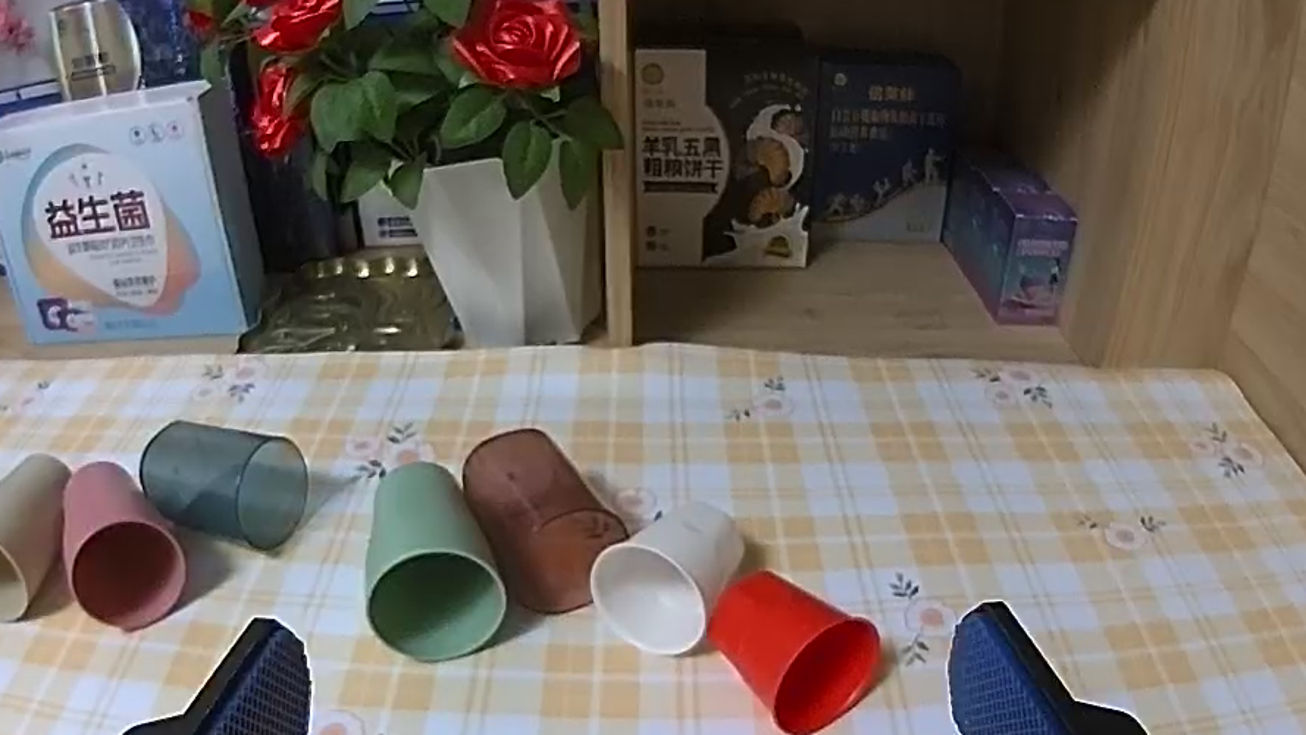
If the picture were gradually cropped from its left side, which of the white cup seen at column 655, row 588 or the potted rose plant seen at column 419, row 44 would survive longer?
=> The white cup.
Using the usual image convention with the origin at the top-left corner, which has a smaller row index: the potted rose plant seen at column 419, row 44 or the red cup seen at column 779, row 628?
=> The potted rose plant.
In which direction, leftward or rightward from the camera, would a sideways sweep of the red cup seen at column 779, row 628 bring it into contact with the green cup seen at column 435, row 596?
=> Leftward.
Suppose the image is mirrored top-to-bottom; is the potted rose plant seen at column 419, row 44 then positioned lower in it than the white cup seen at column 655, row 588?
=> Yes.
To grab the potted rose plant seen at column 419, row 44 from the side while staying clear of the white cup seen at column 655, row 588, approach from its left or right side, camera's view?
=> Left.
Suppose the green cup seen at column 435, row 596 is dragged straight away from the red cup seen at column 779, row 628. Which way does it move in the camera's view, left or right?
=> Left.
